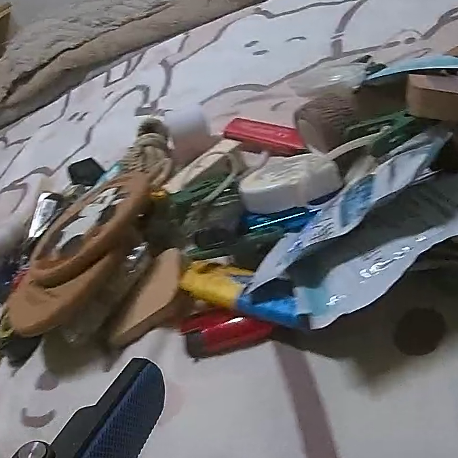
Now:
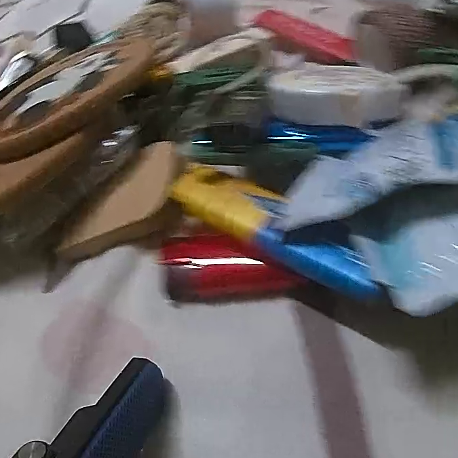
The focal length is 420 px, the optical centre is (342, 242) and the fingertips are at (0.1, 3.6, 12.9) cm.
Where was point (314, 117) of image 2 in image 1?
[275, 206]
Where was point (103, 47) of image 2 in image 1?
[111, 183]
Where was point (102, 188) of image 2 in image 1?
[133, 291]
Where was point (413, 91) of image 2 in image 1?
[343, 165]
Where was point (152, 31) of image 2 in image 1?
[146, 160]
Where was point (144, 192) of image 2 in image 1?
[163, 288]
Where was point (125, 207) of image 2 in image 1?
[151, 301]
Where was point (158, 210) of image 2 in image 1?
[173, 299]
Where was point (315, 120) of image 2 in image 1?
[276, 208]
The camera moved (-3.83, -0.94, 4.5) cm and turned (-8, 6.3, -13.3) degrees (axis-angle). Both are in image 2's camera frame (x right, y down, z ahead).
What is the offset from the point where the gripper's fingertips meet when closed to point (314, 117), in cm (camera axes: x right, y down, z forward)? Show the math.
In image 1: (275, 206)
Lens distortion: small
With the camera's turn undone = (275, 206) rotated by (8, -6.3, 13.3) degrees = (242, 124)
Disparity in x = 242 − 314 = -72 px
Pixels from centre = 242 − 342 = -100 px
Depth = (focal length × move right − pixels from centre × move ahead) / disparity = (420 × (-3.83) − (-100) × 4.5) / (-72) = (-1608.6 − (-450)) / (-72) = -1158.6 / (-72) = 16.1 cm
Right of the camera ≈ -1.1 cm
Down from the camera ≈ -5.0 cm
From the fingertips = (right, down, depth) − fingertips = (-1.1, -5.0, 16.1) − (0.1, 3.6, 12.9) = (-1.2, -8.6, 3.2) cm
Would closing now pinch that exact spot? no
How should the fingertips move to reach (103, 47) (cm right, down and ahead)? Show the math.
In image 1: (111, 183)
Lens distortion: too large to triangulate
Estimated depth ≈ 17.9 cm
Right of the camera ≈ -12.7 cm
Down from the camera ≈ -10.4 cm
From the fingertips = (right, down, depth) − fingertips = (-12.7, -10.4, 17.9) − (0.1, 3.6, 12.9) = (-12.8, -14.0, 5.0) cm
Would closing now pinch that exact spot? no
